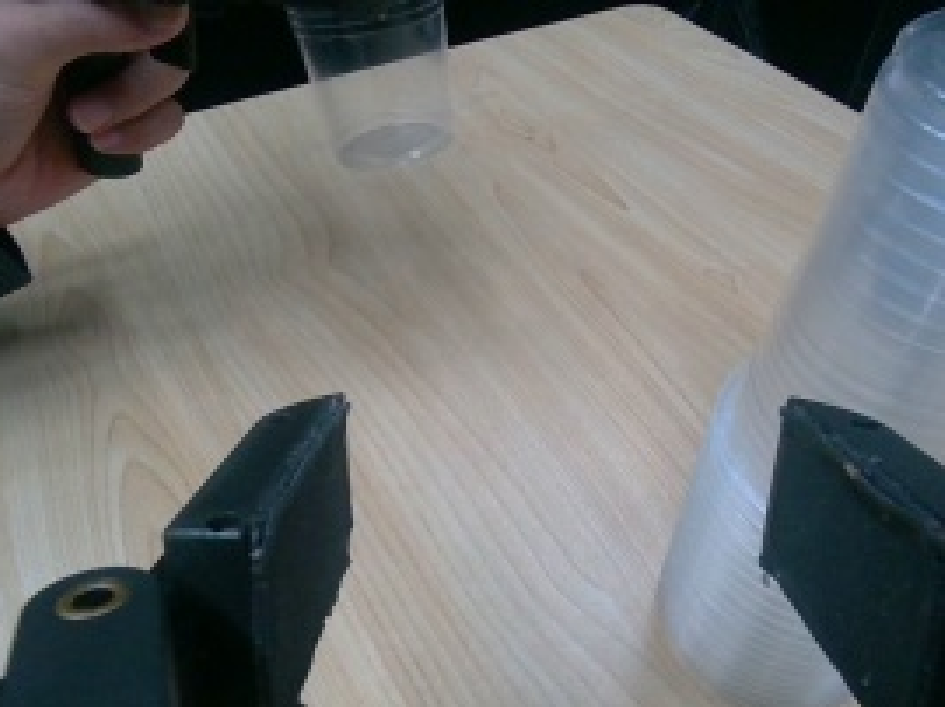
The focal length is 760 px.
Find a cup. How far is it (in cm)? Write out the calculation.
Position in the image: (369, 43)
Edge pixels: (313, 85), (446, 79)
Apparent span = √((446 − 313)² + (85 − 79)²) = 133 px
Actual span ≈ 4.9 cm
Depth = focal length × actual span / apparent span = 760 × 4.9 / 133 = 28.0 cm
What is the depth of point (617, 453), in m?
0.304
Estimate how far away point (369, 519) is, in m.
0.284
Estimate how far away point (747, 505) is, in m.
0.184
